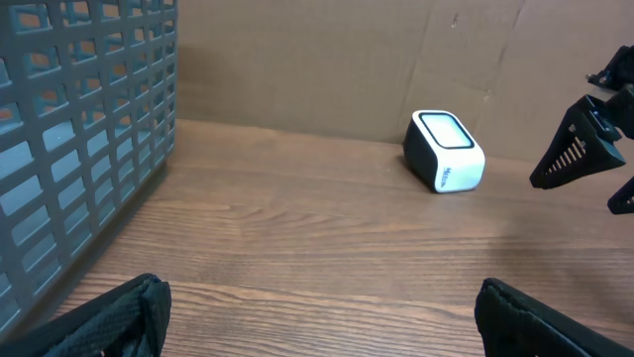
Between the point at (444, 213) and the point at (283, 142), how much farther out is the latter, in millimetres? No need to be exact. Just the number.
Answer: 131
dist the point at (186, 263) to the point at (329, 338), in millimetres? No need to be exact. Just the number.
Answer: 153
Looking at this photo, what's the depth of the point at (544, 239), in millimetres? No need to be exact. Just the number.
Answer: 418
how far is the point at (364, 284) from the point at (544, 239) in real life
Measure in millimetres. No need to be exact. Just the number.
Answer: 272
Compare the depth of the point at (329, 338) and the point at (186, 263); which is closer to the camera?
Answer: point at (329, 338)
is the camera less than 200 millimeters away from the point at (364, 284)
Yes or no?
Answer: No
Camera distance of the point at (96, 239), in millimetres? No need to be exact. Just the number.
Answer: 296
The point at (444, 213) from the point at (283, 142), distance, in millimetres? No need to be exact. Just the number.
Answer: 291
